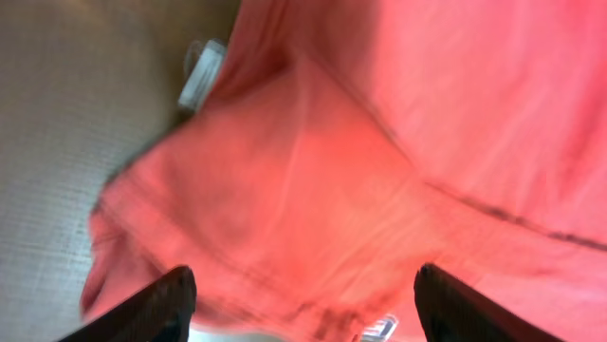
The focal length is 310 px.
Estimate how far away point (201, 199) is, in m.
0.17
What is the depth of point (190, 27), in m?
0.16
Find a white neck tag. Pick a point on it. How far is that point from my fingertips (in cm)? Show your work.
Where the fingertips would meet: pixel (302, 280), depth: about 9.5 cm
White neck tag: pixel (202, 73), depth: about 16.4 cm
Ahead = object depth - fingertip depth = 16.4 - 9.5 = 6.9 cm
Right of the fingertips: about -5.4 cm
Down from the fingertips: about -8.6 cm
Total distance = sqrt(ahead^2 + right^2 + down^2) = sqrt(6.9^2 + (-5.4)^2 + (-8.6)^2) = 12.3 cm
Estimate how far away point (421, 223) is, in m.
0.23
